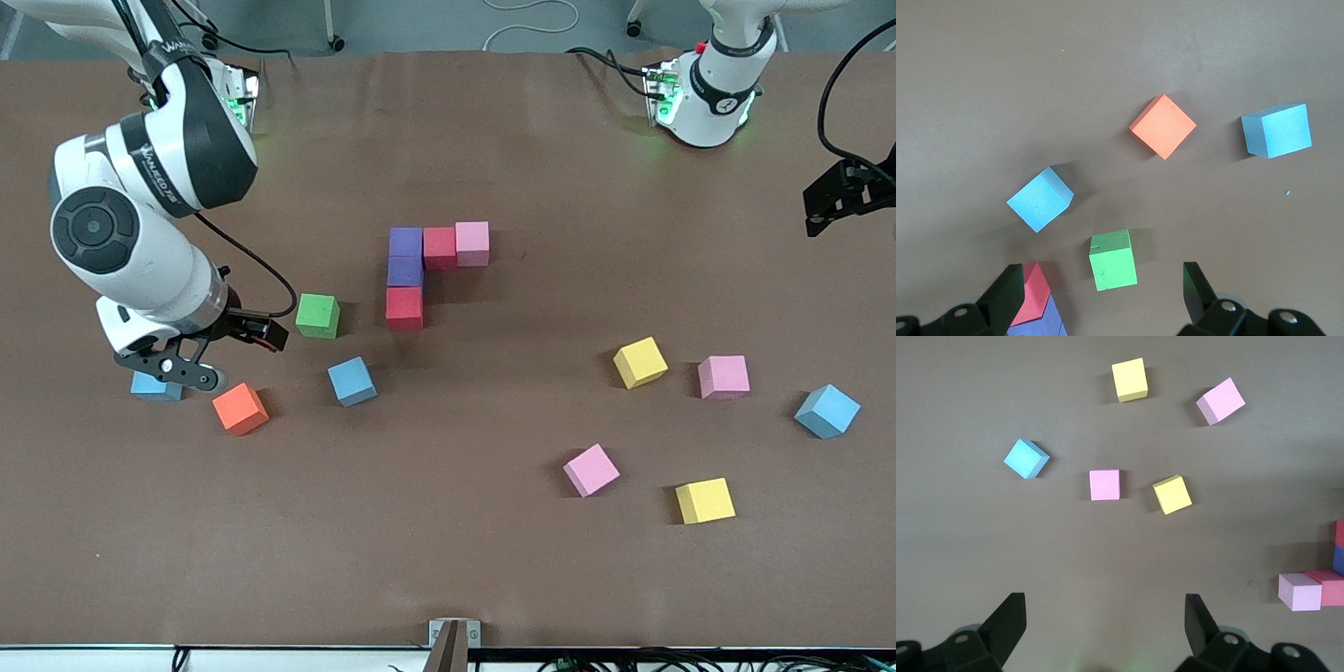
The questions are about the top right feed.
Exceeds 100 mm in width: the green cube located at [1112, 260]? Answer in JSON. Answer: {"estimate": false}
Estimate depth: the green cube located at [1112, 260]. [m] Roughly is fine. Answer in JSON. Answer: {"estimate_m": 0.38}
